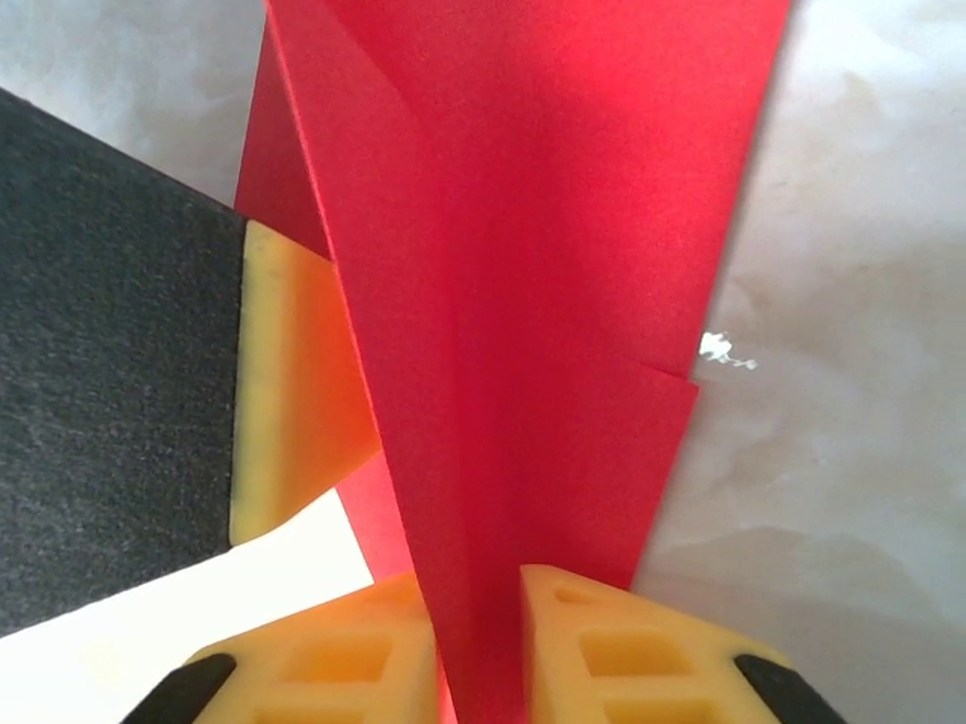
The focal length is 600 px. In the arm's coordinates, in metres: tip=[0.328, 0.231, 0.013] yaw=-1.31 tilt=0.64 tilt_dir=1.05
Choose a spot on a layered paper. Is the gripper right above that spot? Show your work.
Layered paper: pixel (529, 272)
Spot straight below the gripper: (487, 592)
Gap right in the picture ≈ 0.009 m
Gap up in the picture ≈ 0.048 m
Picture right, in the arm's axes = (cos(yaw), sin(yaw)) = (cos(-1.31), sin(-1.31)) = (0.258, -0.966)
Picture up, in the arm's axes = (-sin(yaw), cos(yaw)) = (0.966, 0.258)
Move = gap right * picture right + gap up * picture up = 0.009 * (0.258, -0.966) + 0.048 * (0.966, 0.258) = (0.049, 0.004) m
Target = tip + move = (0.328, 0.231) + (0.049, 0.004) = (0.377, 0.235) m
Length of the move = sqrt(0.049^2 + 0.004^2) = 0.049 m
Lined up (within 0.02 m)? 0.049 >= 0.02, so no
